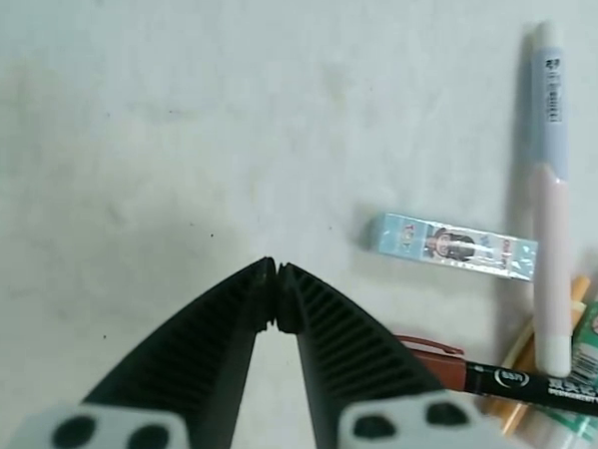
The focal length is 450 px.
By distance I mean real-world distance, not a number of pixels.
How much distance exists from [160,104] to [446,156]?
0.397 ft

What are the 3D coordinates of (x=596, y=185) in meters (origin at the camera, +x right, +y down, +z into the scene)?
(0.125, -0.017, 0.186)

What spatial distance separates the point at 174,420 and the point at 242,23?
166mm

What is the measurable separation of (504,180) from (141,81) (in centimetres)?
15.6

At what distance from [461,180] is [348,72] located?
2.59 inches

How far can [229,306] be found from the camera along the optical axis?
0.112 metres

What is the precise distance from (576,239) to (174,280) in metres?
0.164

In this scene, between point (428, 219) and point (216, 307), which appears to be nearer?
point (216, 307)

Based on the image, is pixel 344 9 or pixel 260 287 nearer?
pixel 260 287

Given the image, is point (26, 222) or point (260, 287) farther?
point (26, 222)

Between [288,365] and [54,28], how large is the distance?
168mm

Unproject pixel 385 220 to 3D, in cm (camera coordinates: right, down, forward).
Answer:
(3.3, -0.2, 17.1)

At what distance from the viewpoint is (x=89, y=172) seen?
183 millimetres

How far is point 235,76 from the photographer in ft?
0.620

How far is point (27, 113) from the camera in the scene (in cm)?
18.5

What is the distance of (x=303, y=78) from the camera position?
0.190 meters

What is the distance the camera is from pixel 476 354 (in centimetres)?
17.8

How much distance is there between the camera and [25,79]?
18.7 cm

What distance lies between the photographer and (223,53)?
0.190 m

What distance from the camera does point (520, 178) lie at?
0.612 ft

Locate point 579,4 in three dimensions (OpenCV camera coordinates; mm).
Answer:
(125, -98, 197)
